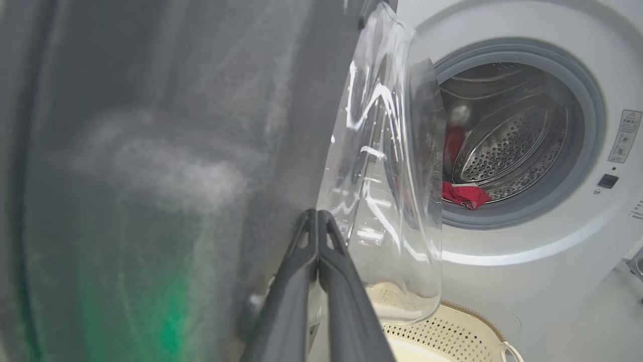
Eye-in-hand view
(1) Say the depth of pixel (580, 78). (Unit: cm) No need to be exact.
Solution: Roughly 31 cm
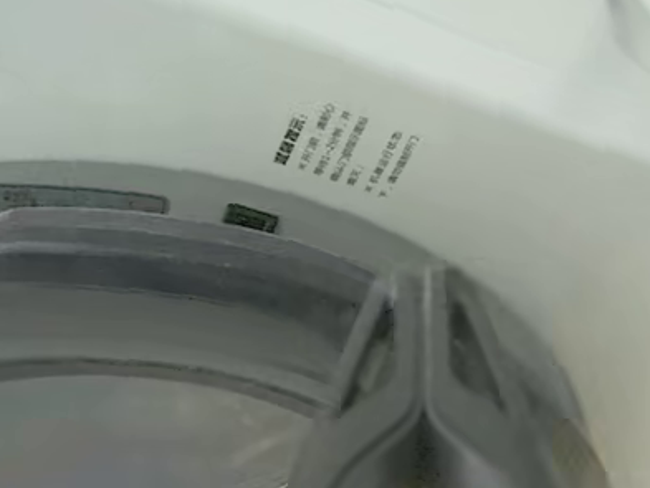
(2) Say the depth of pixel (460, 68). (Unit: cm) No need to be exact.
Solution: Roughly 27 cm
